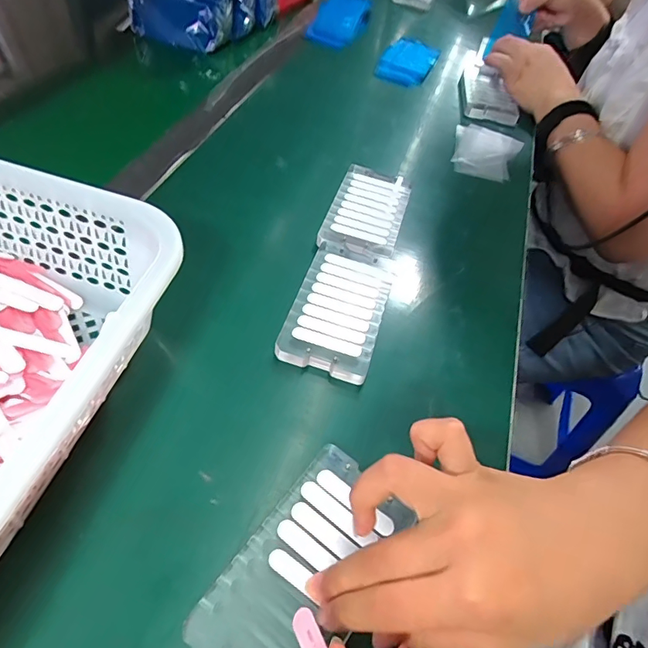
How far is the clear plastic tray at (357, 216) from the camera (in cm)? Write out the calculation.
Edge pixels: (371, 170), (348, 245)
Physical span: about 7.6 cm
Span in pixels = sqrt((371 - 348)^2 + (245 - 170)^2) = 78 px
Focal length: about 450 px
Depth = focal length * physical span / span in pixels = 450 * 7.6 / 78 = 43.8 cm
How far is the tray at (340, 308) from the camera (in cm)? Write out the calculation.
Edge pixels: (354, 250), (315, 369)
Physical span: about 9.8 cm
Span in pixels = sqrt((354 - 315)^2 + (369 - 250)^2) = 125 px
Depth = focal length * physical span / span in pixels = 450 * 9.8 / 125 = 35.3 cm
